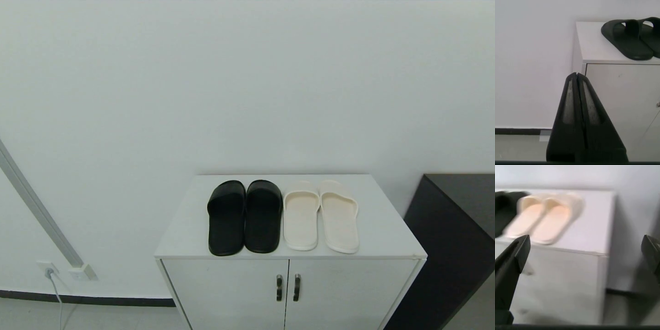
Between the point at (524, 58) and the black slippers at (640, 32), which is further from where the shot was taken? the point at (524, 58)
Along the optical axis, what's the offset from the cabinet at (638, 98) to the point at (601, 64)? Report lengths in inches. -3.2 inches
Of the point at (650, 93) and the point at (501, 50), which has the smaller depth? the point at (650, 93)
